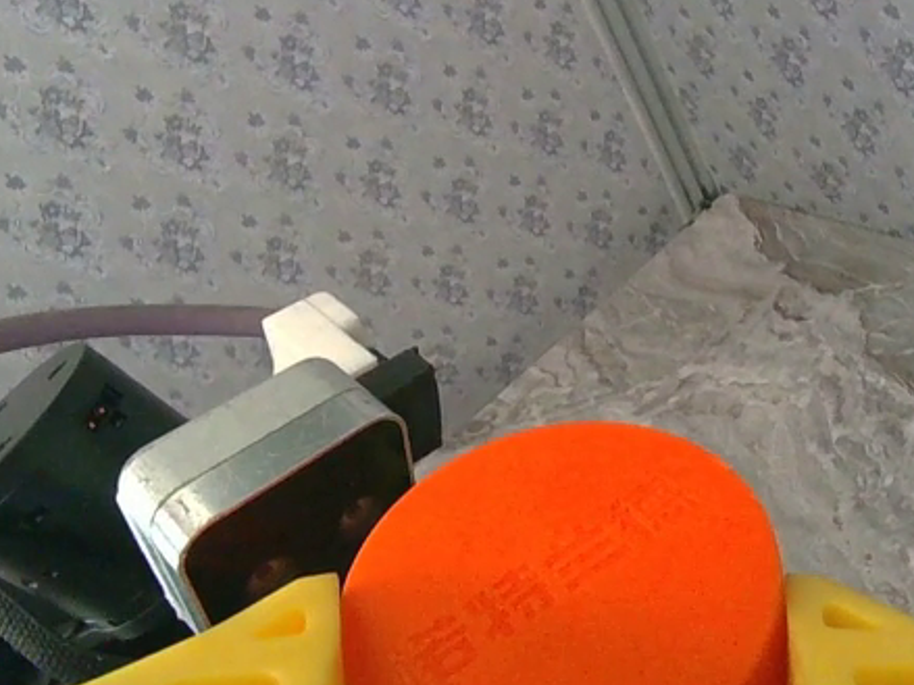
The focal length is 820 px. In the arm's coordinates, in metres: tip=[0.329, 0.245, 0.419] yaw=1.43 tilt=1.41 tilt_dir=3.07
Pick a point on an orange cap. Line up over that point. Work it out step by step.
Orange cap: at (565, 606)
Where the gripper would land: (565, 629)
Error right in the picture ≈ 0.005 m
Error up in the picture ≈ -0.005 m, ignoring height (the point only appears above the landing spot because of the viewpoint)
Picture right, in the arm's axes = (cos(yaw), sin(yaw)) = (cos(1.43), sin(1.43)) = (0.140, 0.990)
Picture up, in the arm's axes = (-sin(yaw), cos(yaw)) = (-0.990, 0.140)
Move = error right · picture right + error up · picture up = 0.005 · (0.140, 0.990) + (-0.005) · (-0.990, 0.140) = (0.006, 0.004) m
Goal = tip + move = (0.329, 0.245) + (0.006, 0.004) = (0.335, 0.249) m
Distance to move = √(0.006² + 0.004²) = 0.007 m
Already lined up (within 0.02 m)? 0.007 < 0.02, so yes
